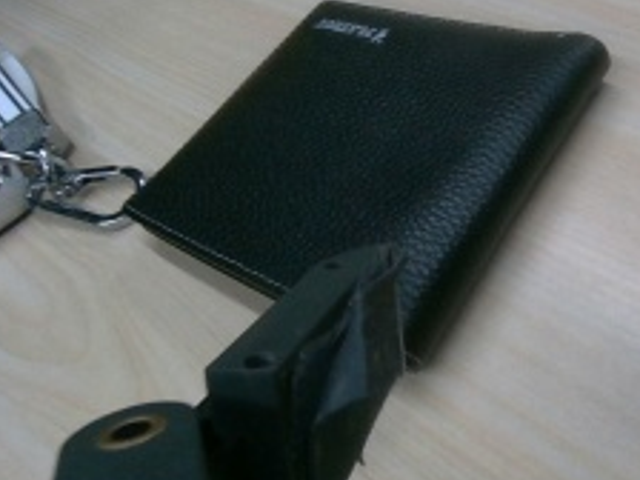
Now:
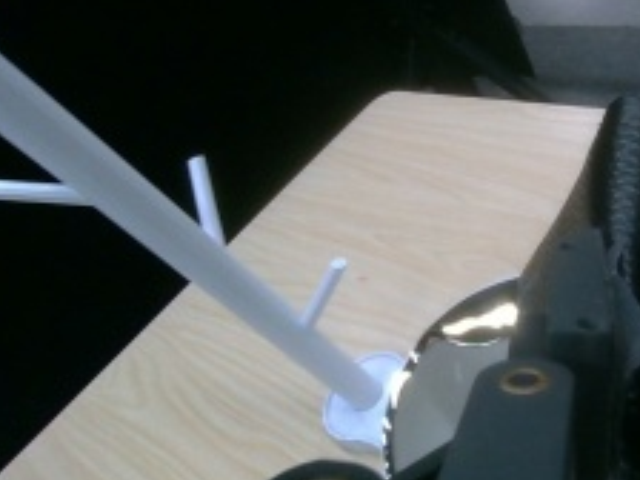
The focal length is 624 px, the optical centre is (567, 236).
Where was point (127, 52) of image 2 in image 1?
out of view
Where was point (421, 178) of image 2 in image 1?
out of view
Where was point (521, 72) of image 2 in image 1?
out of view
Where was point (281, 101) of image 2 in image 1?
out of view
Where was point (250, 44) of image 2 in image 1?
out of view
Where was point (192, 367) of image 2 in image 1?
out of view
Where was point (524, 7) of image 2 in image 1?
out of view
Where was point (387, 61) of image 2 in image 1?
out of view
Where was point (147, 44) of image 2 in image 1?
out of view
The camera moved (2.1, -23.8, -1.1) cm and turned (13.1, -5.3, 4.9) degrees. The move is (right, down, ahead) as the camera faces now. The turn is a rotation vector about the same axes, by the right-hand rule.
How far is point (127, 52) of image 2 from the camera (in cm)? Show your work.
In image 1: out of view, so can't triangulate
Depth ≈ 92.5 cm
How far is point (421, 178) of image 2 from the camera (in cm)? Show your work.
In image 1: out of view, so can't triangulate
Depth ≈ 52.4 cm
